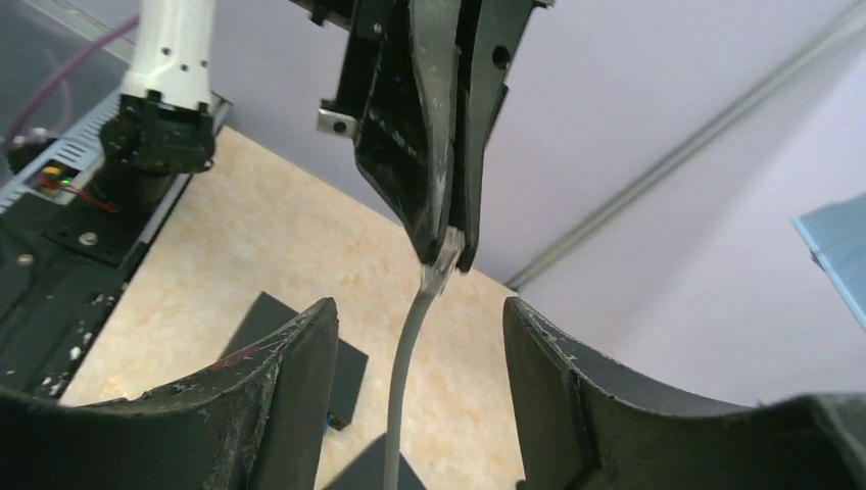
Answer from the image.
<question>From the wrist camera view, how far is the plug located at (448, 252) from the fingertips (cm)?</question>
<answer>Something like 2 centimetres.</answer>
